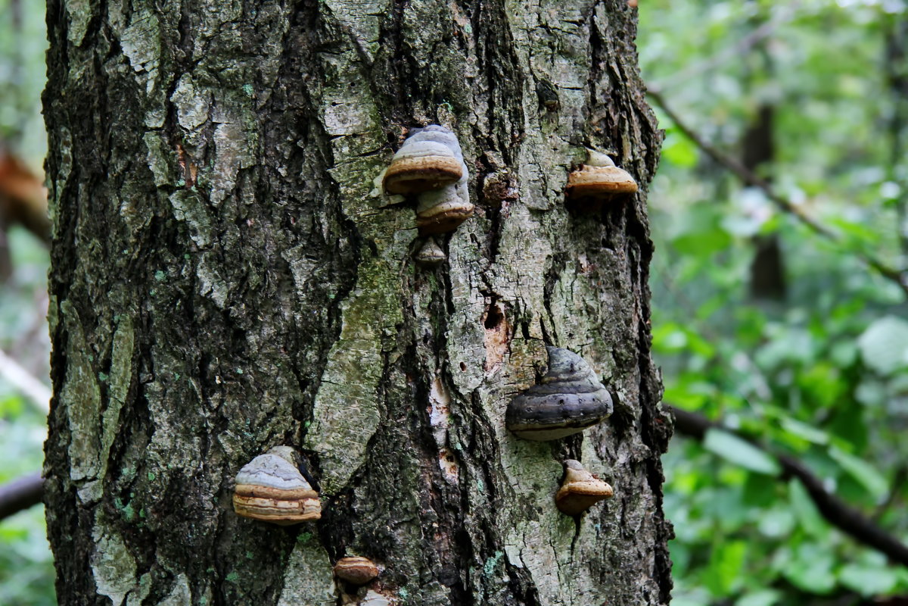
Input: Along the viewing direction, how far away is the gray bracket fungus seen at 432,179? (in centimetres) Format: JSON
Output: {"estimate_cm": 69.0}
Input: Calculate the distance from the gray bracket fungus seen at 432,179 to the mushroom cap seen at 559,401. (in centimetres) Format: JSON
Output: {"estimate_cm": 17.6}
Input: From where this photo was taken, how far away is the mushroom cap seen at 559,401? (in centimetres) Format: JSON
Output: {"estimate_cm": 70.7}
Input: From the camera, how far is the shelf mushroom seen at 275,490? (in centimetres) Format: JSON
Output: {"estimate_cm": 67.3}
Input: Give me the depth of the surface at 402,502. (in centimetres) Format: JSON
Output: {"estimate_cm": 70.1}
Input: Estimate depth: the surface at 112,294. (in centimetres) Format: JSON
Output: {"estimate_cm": 74.2}
